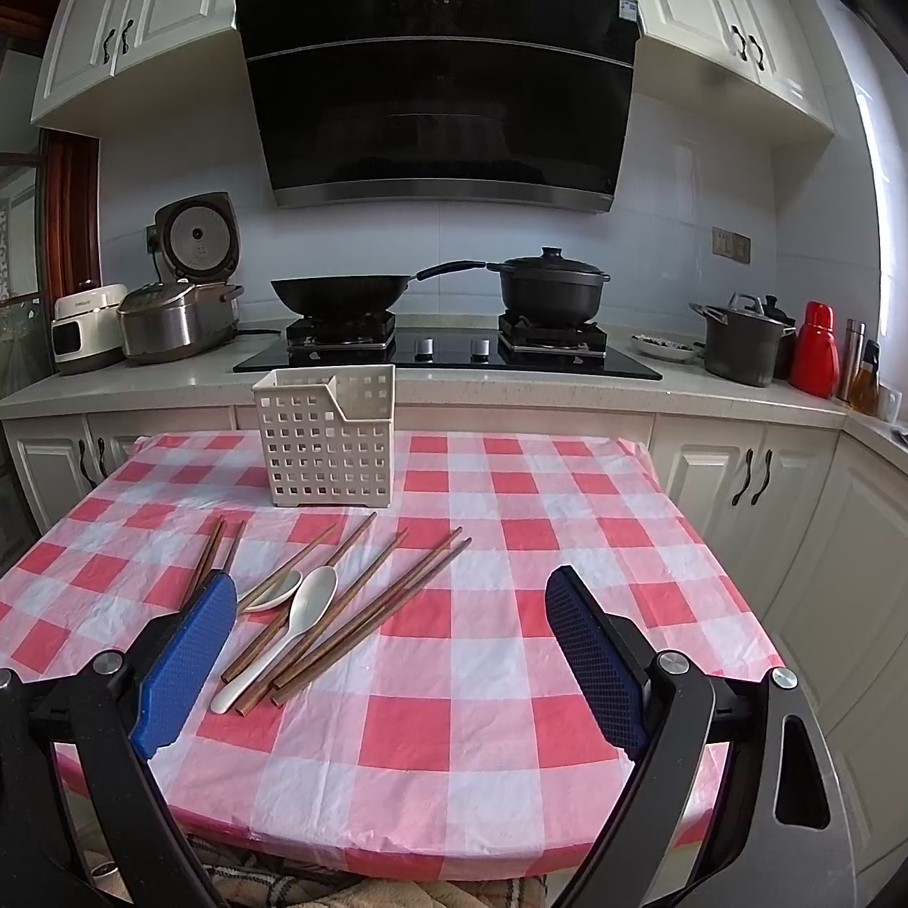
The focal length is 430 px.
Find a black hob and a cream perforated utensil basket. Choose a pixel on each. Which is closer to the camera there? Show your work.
Black hob: at (432, 354), depth ≈ 77.6 cm
Cream perforated utensil basket: at (324, 418), depth ≈ 45.0 cm
Compare the depths: 45.0 < 77.6
Closer to the camera: cream perforated utensil basket
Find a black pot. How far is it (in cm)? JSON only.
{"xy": [743, 339], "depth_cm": 66.4}
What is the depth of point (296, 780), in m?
0.207
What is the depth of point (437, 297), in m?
1.167
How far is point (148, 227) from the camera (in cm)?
111.3
